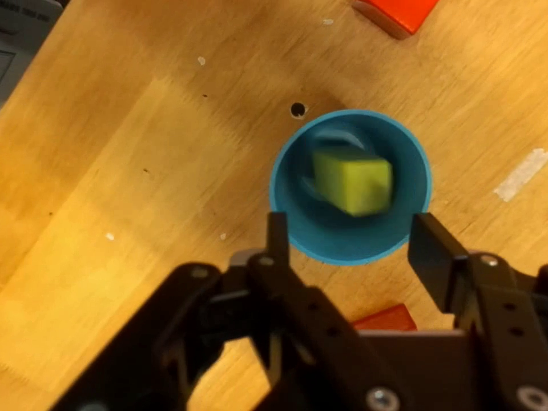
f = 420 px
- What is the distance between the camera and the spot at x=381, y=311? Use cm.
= 34.3
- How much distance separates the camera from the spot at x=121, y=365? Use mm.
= 84
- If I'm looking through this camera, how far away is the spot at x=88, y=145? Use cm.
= 32.5
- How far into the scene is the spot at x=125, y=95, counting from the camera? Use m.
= 0.313
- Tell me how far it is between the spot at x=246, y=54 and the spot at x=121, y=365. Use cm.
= 25.9
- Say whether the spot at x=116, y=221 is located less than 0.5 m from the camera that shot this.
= yes
